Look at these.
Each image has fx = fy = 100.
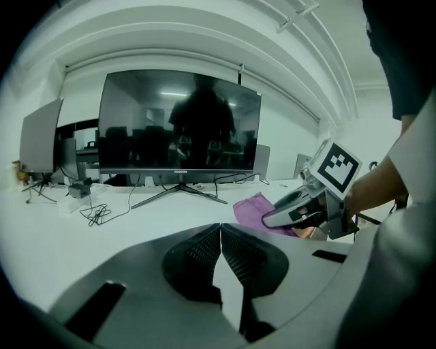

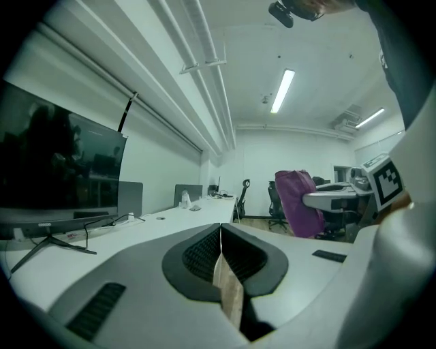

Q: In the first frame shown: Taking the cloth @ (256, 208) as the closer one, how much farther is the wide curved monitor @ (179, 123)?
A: around 98 millimeters
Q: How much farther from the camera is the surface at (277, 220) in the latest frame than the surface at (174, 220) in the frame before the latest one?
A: 2055 millimeters
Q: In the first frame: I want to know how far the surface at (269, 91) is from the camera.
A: around 834 millimeters
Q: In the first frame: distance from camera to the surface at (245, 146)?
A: around 403 millimeters
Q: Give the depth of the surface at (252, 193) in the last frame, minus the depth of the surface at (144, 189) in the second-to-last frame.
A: 2410 millimeters
